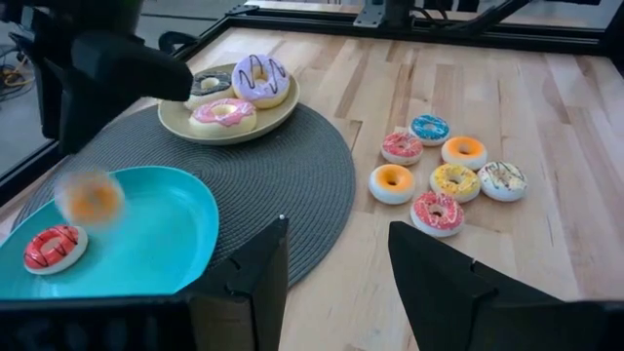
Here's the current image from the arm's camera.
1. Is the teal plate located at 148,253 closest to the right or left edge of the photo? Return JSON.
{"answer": "left"}
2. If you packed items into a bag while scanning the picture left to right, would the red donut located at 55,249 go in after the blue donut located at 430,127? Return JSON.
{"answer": "no"}
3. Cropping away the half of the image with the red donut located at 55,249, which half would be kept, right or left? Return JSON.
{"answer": "right"}
